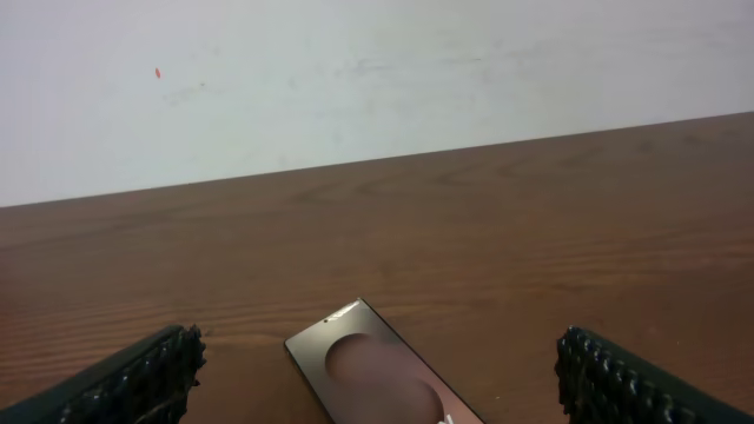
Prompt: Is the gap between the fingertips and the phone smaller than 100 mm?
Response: no

